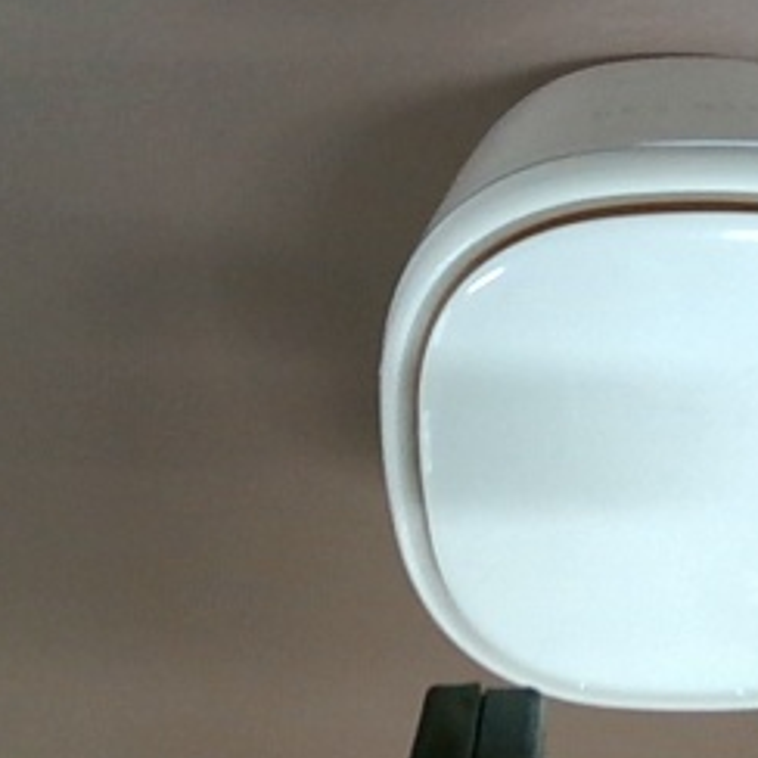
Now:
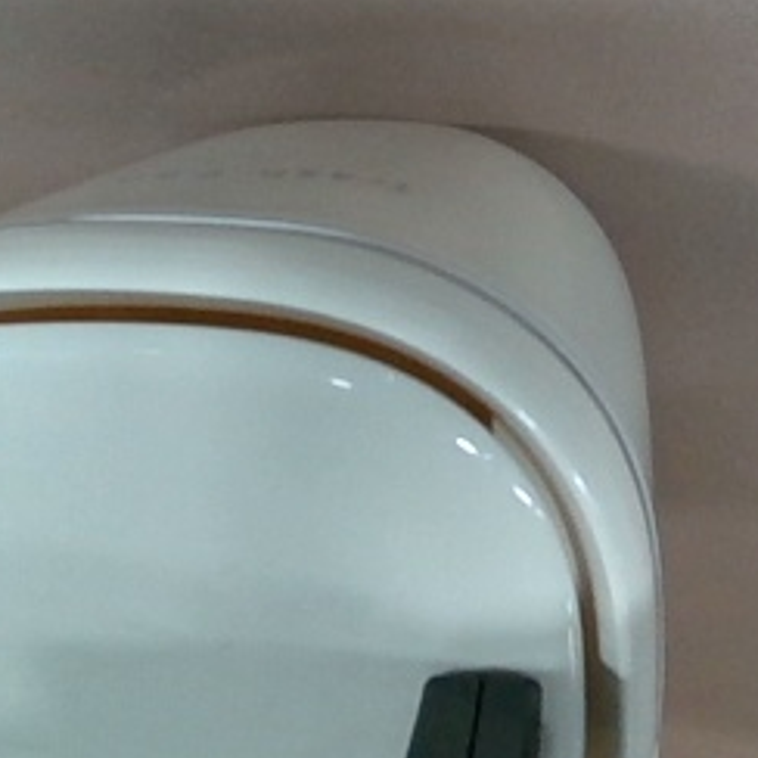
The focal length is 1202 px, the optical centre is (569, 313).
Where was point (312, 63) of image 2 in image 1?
[624, 11]
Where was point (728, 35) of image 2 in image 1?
out of view
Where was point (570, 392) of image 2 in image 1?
out of view
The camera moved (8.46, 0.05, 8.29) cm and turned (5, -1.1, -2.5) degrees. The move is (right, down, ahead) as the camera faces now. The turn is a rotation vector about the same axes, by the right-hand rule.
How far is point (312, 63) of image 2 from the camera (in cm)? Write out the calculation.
Match in image 1: (624, 11)
Lens distortion: small
Without the rotation = (624, 11) rotated by (-5, 1.1, 2.5) degrees = (657, 123)
Shift in x = 657 - 312 = 345 px
Pixels from centre = 657 - 569 = 88 px
Depth = (focal length × move right - pixels from centre × move ahead) / shift = (1202 × 8.46 - 88 × 8.29) / 345 = (10168.92 - 729.52) / 345 = 9439.4 / 345 = 27.4 cm
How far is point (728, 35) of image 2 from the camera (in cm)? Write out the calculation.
Match in image 1: out of view, so can't triangulate
Depth by eye ≈ 26.4 cm
